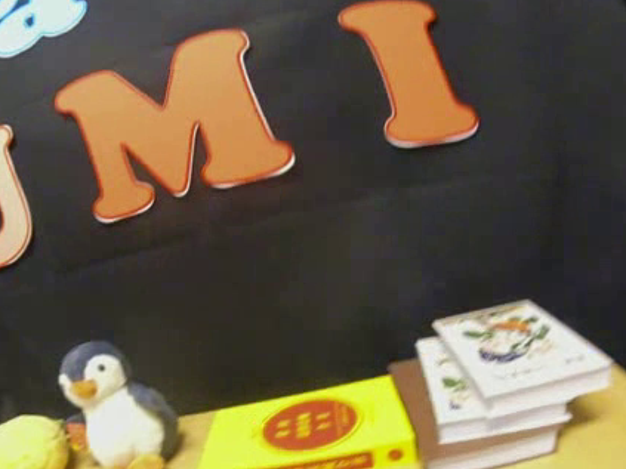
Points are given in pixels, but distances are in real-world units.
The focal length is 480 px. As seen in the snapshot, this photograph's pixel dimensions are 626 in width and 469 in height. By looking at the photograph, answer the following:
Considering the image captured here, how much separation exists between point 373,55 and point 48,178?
64.8cm

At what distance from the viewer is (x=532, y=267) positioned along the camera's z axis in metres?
0.800

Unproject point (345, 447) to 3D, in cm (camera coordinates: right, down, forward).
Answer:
(4.7, 27.4, 50.8)

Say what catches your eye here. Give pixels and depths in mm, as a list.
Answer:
- penguin plush [123, 412]: 575 mm
- flat yellow box [307, 434]: 553 mm
- yellow round plush [18, 450]: 518 mm

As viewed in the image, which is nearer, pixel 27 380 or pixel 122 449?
pixel 122 449

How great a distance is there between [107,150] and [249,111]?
0.877ft

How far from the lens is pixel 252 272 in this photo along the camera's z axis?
82.8 centimetres

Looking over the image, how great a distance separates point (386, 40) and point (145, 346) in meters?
0.786

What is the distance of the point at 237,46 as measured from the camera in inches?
31.52

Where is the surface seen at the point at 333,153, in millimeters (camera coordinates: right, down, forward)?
(39, -157, 807)

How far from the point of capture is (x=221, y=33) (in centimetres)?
80.1

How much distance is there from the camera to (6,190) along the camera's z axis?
2.782 ft

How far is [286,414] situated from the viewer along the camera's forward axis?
2.019 feet

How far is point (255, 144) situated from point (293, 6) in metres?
0.315

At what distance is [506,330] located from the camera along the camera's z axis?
2.119 ft

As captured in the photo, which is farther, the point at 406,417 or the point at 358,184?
the point at 358,184

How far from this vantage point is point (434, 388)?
21.93 inches
